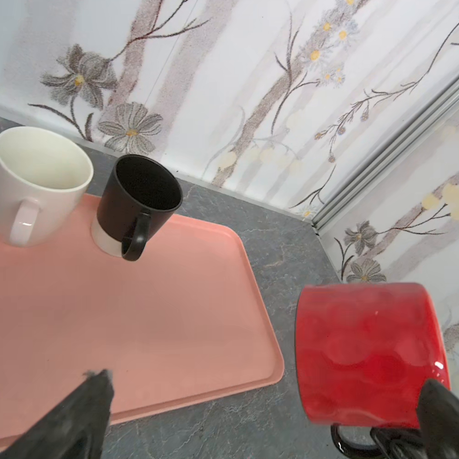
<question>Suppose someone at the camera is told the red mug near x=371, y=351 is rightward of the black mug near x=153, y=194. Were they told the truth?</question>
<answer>Yes</answer>
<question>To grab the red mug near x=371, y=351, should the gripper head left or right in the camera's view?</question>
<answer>Right</answer>
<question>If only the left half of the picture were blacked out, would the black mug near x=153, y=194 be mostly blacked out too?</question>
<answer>Yes</answer>
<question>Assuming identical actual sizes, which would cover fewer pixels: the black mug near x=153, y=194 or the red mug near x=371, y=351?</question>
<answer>The black mug</answer>
